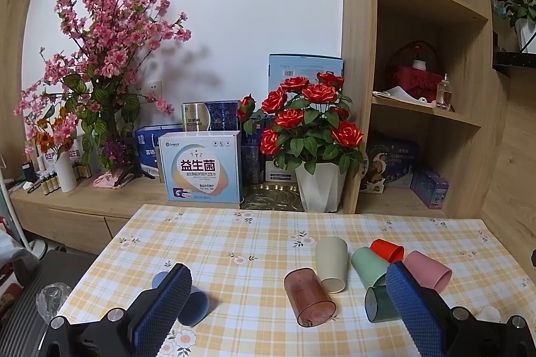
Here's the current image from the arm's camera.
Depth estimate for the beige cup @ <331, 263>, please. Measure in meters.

0.453

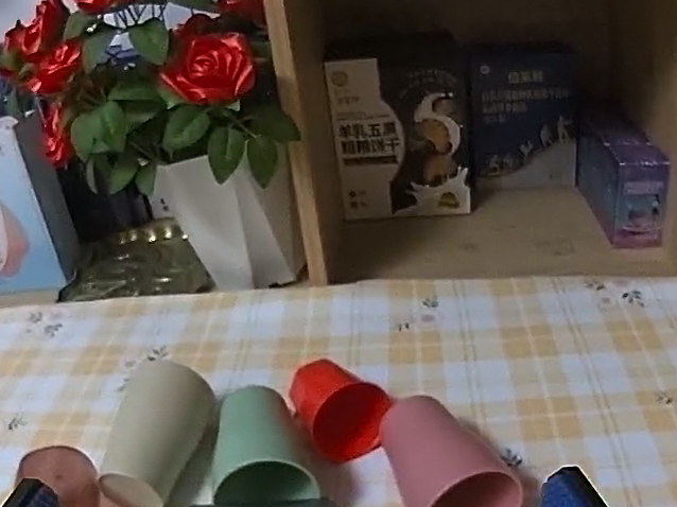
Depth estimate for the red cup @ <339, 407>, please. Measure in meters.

0.486

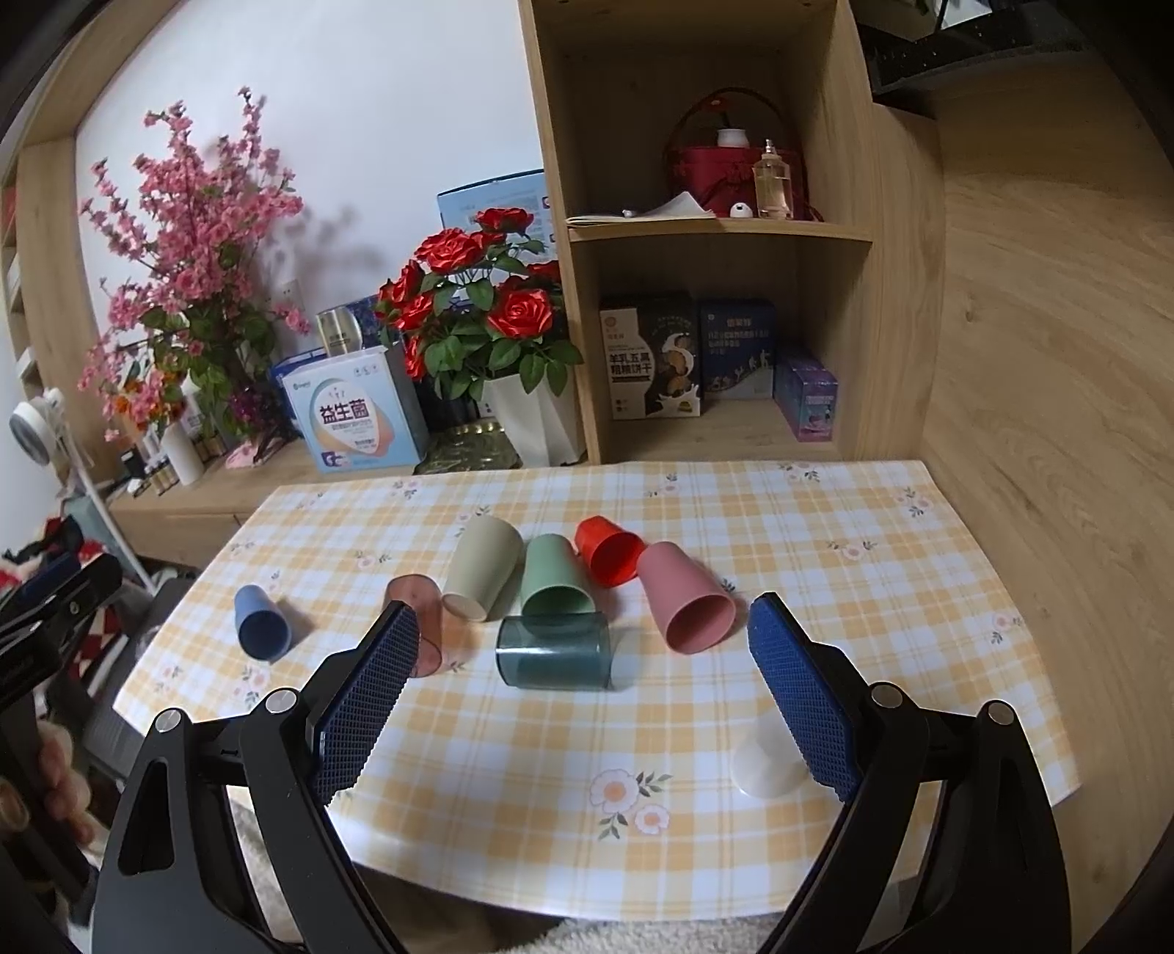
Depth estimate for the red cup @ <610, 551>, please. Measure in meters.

0.488

